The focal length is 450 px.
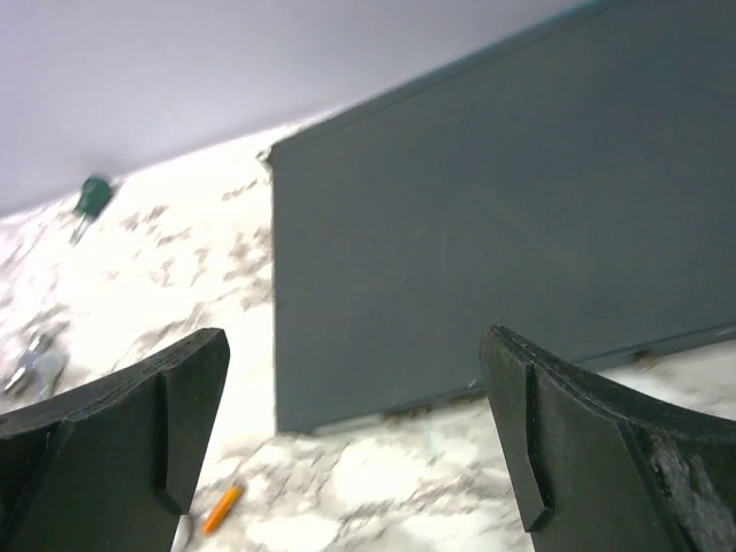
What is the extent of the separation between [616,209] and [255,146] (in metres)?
0.409

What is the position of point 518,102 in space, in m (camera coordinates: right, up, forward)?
(0.116, 0.139, 0.355)

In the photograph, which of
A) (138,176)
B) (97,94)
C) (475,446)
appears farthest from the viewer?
(138,176)

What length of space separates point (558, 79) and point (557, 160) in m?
0.080

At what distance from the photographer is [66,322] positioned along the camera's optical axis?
539 millimetres

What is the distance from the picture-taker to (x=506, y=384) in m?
0.122

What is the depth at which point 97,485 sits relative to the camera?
0.257 ft

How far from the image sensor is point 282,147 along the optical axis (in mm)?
448

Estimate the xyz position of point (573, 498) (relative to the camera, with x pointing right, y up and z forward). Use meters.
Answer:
(0.038, -0.041, 0.083)

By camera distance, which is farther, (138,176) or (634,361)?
(138,176)

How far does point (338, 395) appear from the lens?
1.001ft

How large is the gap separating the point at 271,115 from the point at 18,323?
0.424 meters

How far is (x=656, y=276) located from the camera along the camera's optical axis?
0.849 feet

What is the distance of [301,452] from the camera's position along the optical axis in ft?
1.133

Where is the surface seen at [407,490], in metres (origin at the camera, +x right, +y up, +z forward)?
(0.025, -0.143, 0.303)

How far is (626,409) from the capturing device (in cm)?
7.6

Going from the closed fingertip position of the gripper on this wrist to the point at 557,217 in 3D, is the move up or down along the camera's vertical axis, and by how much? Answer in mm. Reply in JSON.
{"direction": "up", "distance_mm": 60}

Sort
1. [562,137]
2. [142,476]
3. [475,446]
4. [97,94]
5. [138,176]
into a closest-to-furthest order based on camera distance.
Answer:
[142,476], [475,446], [562,137], [97,94], [138,176]

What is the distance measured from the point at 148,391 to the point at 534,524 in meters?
0.092

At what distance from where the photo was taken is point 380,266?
13.34 inches

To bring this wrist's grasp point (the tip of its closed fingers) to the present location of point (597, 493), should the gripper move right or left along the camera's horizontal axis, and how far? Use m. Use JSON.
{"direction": "right", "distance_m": 0.044}

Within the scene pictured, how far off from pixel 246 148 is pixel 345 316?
316mm

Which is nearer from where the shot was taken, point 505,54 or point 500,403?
point 500,403

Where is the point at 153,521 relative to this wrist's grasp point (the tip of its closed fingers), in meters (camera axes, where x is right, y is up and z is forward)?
(-0.042, -0.034, -0.051)

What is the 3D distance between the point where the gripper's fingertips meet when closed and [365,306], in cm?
17.9

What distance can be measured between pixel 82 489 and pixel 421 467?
26.4 centimetres

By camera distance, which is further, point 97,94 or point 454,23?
point 97,94
